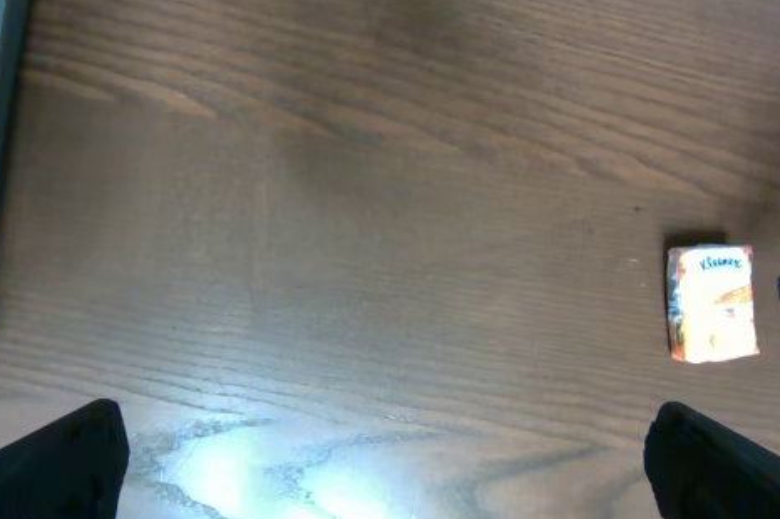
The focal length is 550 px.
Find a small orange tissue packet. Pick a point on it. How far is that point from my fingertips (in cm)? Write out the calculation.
Where the fingertips would meet: pixel (381, 432), depth: about 9.5 cm
Small orange tissue packet: pixel (710, 270), depth: about 34.8 cm
Ahead = object depth - fingertip depth = 34.8 - 9.5 = 25.3 cm
Right of the fingertips: about 21.0 cm
Down from the fingertips: about -1.4 cm
Total distance = sqrt(ahead^2 + right^2 + down^2) = sqrt(25.3^2 + 21.0^2 + (-1.4)^2) = 32.9 cm
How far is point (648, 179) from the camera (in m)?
0.381
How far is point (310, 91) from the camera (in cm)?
35.0
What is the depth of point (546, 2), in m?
0.378
